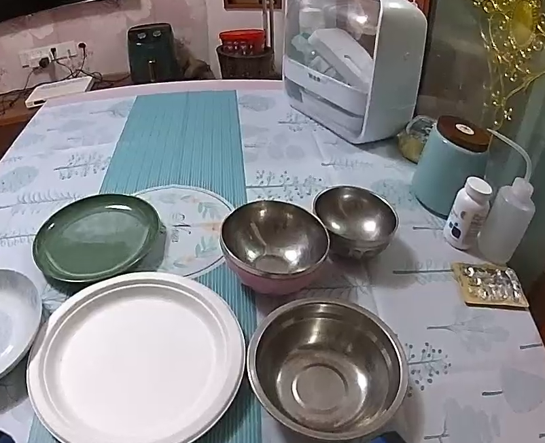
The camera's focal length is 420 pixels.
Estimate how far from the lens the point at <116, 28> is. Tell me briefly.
The point at <116, 28> sits 75.6 inches from the camera.

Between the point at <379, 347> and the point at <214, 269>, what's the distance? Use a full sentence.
The point at <214, 269> lies at a distance from the point at <379, 347> of about 8.6 inches.

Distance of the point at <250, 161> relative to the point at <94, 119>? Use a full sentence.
A string stretched from the point at <94, 119> to the point at <250, 161> would measure 14.9 inches.

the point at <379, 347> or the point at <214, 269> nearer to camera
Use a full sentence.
In this photo, of the point at <379, 347> and the point at <214, 269>, the one closer to the camera is the point at <379, 347>.

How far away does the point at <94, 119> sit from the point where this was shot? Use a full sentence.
Judging by eye, the point at <94, 119> is 32.2 inches from the camera.

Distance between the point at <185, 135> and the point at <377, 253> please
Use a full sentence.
From the point at <185, 135> to the point at <377, 253> it is 16.8 inches.

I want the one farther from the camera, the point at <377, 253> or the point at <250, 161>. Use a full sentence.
Of the point at <377, 253> and the point at <250, 161>, the one sitting further away is the point at <250, 161>.

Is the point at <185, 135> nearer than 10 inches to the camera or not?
Nope.

